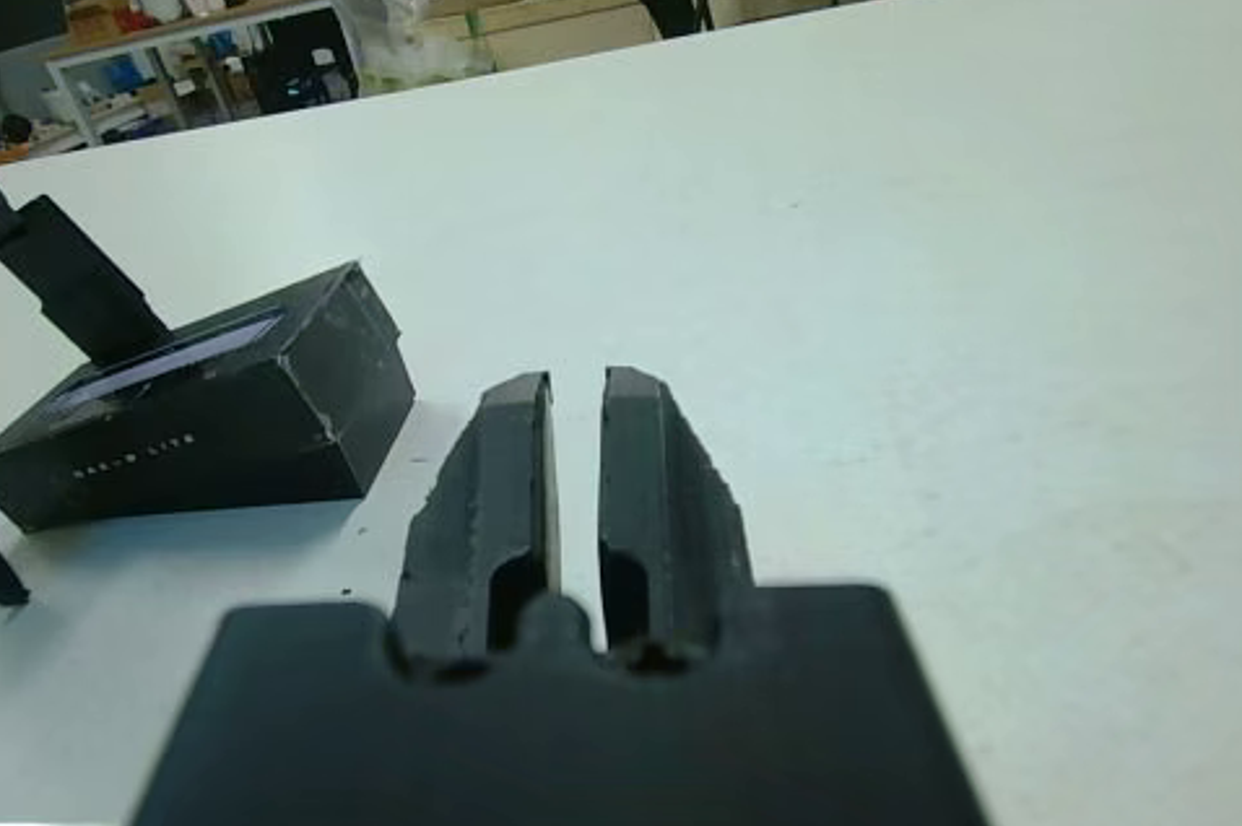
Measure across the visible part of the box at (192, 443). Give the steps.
Actual span: about 13.0 cm
Endpoints: (8, 517), (404, 359)
Span in pixels = sqrt((404 - 8)^2 + (517 - 359)^2) = 426 px
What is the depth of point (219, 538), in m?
0.215
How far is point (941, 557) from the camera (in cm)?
16.2
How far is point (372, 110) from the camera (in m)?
0.661
